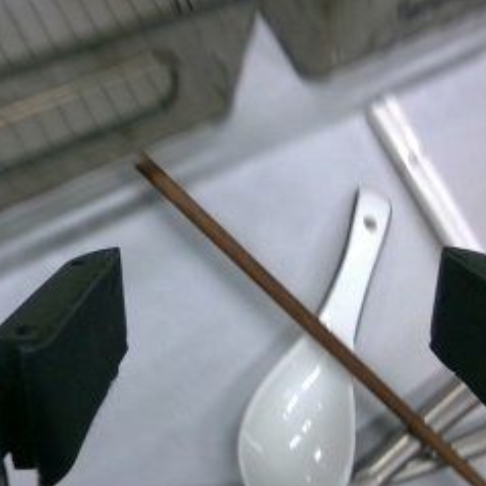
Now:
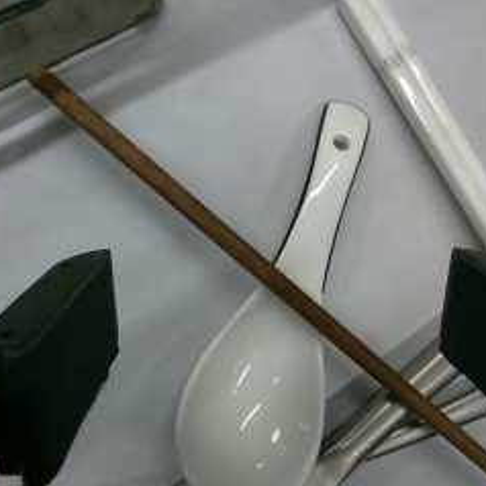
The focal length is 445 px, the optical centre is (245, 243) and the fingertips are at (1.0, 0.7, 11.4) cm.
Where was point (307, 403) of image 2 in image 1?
[342, 428]
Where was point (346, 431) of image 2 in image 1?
[371, 459]
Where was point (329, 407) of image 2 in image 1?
[359, 437]
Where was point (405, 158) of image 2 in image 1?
[419, 238]
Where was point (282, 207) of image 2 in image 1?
[323, 272]
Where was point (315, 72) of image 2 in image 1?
[348, 166]
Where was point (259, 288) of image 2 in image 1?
[305, 336]
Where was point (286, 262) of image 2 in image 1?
[326, 316]
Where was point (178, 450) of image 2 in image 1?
[243, 464]
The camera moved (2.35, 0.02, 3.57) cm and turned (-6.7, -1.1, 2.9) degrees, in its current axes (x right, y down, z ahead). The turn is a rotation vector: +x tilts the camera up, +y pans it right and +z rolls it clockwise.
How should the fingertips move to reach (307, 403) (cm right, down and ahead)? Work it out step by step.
In image 1: (342, 428)
Lens distortion: small
With the camera's turn undone = (342, 428) rotated by (6.7, 1.1, -2.9) degrees = (355, 365)
Parallax in x = 355 − 307 = 48 px
Pixels from centre = 355 − 245 = 110 px
Depth = (focal length × move right − pixels from centre × move ahead) / parallax = (445 × 2.35 − 110 × 3.57) / 48 = (1045.75 − 392.7) / 48 = 653.05 / 48 = 13.6 cm
Right of the camera = (x − centre x) × depth / focal length = (307 − 245) × 13.6 / 445 = 1.9 cm
Down from the camera = (y − centre y) × depth / focal length = (403 − 243) × 13.6 / 445 = 4.9 cm
From the fingertips = (right, down, depth) − fingertips = (1.9, 4.9, 13.6) − (1.0, 0.7, 11.4) = (0.9, 4.2, 2.2) cm
Is that point where the fingertips would close? no
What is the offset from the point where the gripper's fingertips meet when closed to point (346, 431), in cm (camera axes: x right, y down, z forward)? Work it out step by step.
In image 1: (371, 459)
Lens distortion: small
With the camera's turn undone = (371, 459) rotated by (6.7, 1.1, -2.9) degrees = (383, 392)
Parallax in y = 392 − 431 = -39 px
Pixels from centre = 392 − 243 = 149 px
Depth = (focal length × move down − pixels from centre × move ahead) / parallax = (445 × 0.02 − 149 × 3.57) / (-39) = (8.9 − 531.93) / (-39) = -523.03 / (-39) = 13.4 cm
Right of the camera = (x − centre x) × depth / focal length = (346 − 245) × 13.4 / 445 = 3.0 cm
Down from the camera = (y − centre y) × depth / focal length = (431 − 243) × 13.4 / 445 = 5.7 cm
From the fingertips = (right, down, depth) − fingertips = (3.0, 5.7, 13.4) − (1.0, 0.7, 11.4) = (2.0, 5.0, 2.0) cm
Is that point where the fingertips would close? no
